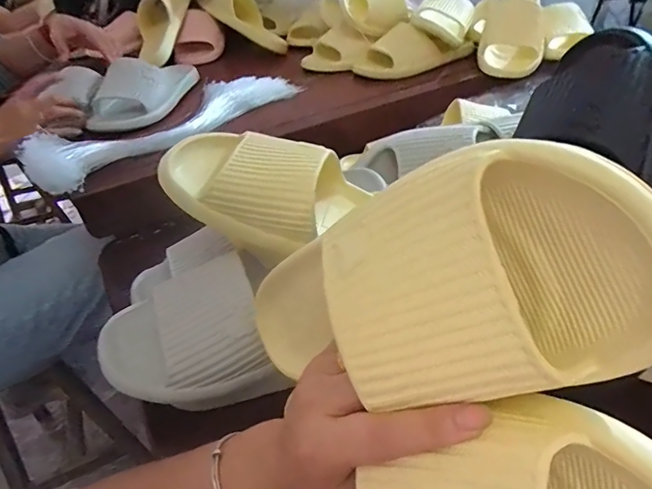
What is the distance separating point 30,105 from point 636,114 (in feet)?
2.418

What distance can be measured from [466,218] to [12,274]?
76.1 centimetres

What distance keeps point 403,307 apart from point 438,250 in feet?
0.087

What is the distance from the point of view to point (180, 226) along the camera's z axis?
2.016 feet

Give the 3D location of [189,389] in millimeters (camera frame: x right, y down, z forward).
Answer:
(-108, 114, 354)

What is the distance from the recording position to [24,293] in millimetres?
693

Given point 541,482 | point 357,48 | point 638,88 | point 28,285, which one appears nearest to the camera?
point 541,482

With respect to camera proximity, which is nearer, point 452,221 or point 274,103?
point 452,221

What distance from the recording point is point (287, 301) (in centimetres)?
30.4

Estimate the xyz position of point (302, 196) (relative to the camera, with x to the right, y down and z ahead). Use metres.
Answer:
(-0.018, -0.036, 0.339)

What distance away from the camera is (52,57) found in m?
0.842

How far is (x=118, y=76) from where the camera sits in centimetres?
68.1

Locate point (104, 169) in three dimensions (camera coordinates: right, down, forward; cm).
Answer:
(-28.1, -9.5, 57.0)

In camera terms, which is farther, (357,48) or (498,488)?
(357,48)

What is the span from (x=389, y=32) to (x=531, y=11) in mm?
230

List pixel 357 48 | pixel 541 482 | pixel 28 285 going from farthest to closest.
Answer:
pixel 357 48 > pixel 28 285 > pixel 541 482

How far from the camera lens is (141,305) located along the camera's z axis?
1.322 ft

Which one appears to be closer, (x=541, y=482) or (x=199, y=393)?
(x=541, y=482)

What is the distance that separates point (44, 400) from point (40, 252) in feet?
1.446

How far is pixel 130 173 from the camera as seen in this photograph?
1.844 feet

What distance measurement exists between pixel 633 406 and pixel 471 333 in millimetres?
454

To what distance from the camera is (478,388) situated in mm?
172

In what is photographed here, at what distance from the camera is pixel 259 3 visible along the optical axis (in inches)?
40.60
